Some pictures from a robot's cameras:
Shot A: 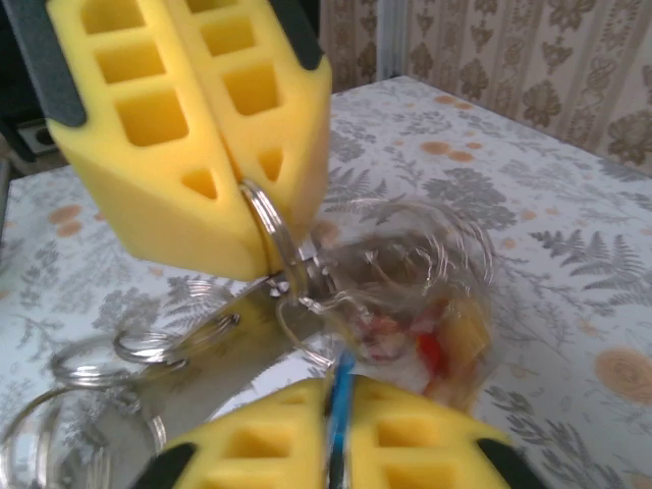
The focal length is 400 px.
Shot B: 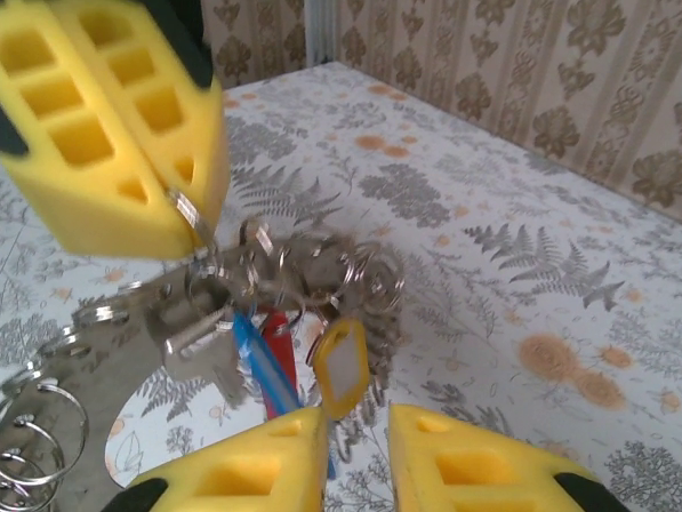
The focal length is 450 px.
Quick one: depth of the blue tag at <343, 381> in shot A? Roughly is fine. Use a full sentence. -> The blue tag at <343, 381> in shot A lies at roughly 0.08 m from the camera.
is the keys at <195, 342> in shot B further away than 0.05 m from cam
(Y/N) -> Y
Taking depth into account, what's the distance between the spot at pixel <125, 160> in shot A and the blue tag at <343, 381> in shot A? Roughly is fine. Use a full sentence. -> distance from the spot at pixel <125, 160> in shot A to the blue tag at <343, 381> in shot A is roughly 0.06 m
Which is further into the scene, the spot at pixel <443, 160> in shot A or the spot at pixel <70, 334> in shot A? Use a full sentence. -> Of the spot at pixel <443, 160> in shot A and the spot at pixel <70, 334> in shot A, the one farther from the camera is the spot at pixel <443, 160> in shot A.
